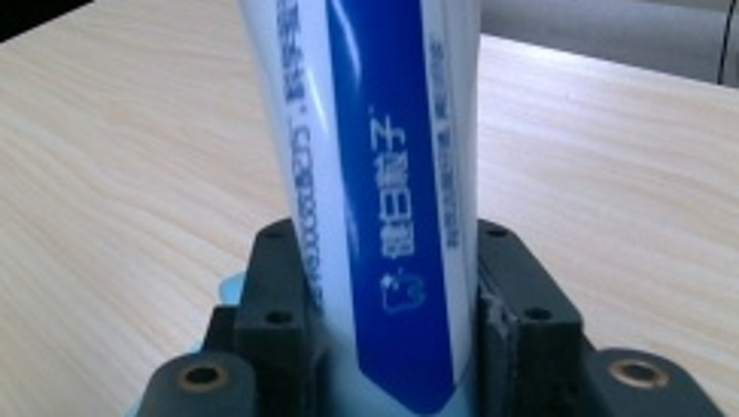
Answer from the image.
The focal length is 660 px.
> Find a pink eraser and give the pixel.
no pink eraser in view
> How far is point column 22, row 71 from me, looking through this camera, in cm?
approx. 46.9 cm
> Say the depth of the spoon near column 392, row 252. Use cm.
spoon not found
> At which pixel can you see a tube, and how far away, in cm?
column 378, row 126, 7.6 cm
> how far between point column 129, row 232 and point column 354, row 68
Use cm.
approx. 25.8 cm
